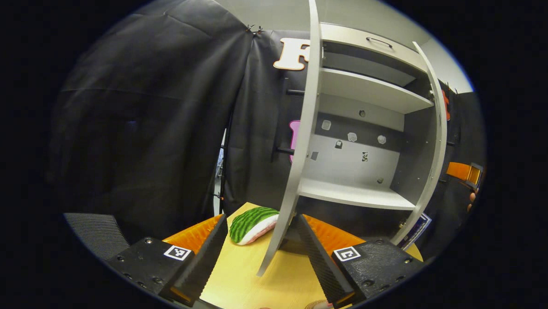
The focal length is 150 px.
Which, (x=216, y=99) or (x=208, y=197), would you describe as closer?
(x=216, y=99)

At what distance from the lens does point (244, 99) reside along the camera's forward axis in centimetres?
76.9

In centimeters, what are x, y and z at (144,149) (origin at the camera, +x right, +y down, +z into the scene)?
(-42.6, -1.9, 35.1)

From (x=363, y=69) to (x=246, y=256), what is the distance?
101.6cm

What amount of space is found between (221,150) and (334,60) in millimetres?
797

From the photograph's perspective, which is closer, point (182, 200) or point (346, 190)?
point (346, 190)

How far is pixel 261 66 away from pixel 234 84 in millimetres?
261

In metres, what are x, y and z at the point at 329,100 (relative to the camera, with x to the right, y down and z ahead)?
(0.261, -0.283, 0.615)

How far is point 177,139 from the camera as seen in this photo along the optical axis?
47.0 cm

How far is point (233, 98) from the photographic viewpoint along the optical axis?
0.73 metres

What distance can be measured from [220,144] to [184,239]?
0.71 meters

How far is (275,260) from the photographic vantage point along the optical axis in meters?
0.39

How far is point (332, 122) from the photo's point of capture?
2.048ft

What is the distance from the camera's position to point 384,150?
21.85 inches

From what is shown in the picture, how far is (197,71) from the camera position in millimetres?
468

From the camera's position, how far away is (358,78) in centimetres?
37.5

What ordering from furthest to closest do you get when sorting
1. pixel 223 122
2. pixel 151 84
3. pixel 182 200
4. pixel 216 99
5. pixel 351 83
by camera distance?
pixel 223 122 > pixel 216 99 > pixel 182 200 > pixel 351 83 > pixel 151 84
